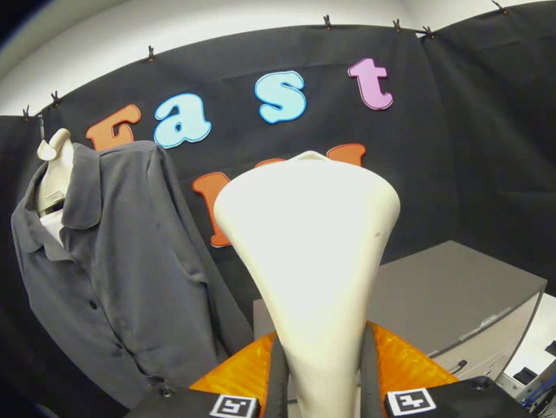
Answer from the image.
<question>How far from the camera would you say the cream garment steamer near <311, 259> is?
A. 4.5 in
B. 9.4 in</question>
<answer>A</answer>
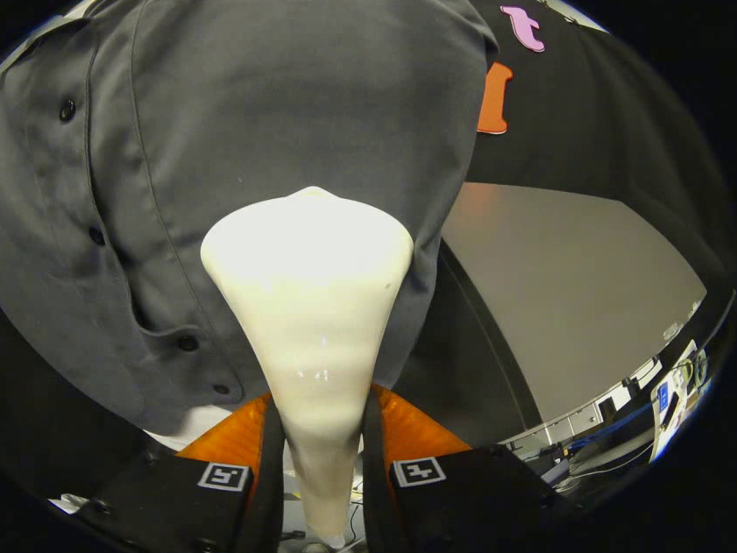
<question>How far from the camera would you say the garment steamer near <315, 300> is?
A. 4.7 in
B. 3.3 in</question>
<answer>A</answer>
